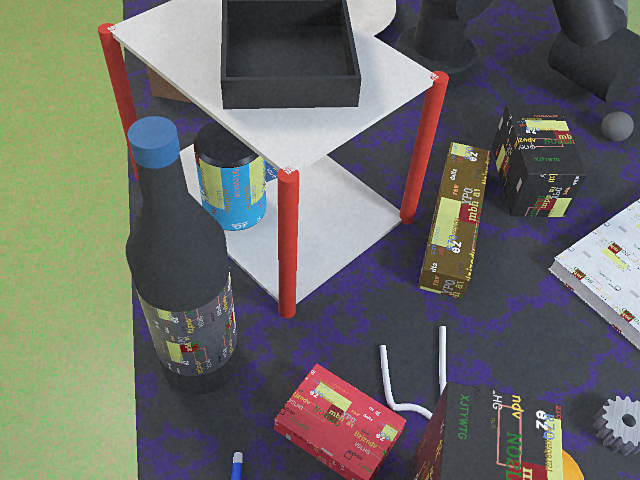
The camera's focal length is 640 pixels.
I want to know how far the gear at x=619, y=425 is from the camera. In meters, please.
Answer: 0.588
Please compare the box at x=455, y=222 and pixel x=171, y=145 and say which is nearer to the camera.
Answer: pixel x=171, y=145
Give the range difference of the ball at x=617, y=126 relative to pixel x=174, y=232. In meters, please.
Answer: 0.388
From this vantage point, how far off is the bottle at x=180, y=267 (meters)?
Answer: 0.461
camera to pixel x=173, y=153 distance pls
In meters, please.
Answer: 0.404
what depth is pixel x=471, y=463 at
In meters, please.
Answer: 0.388
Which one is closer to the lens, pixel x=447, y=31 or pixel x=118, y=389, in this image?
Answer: pixel x=447, y=31
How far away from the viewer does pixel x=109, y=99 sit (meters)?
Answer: 1.990
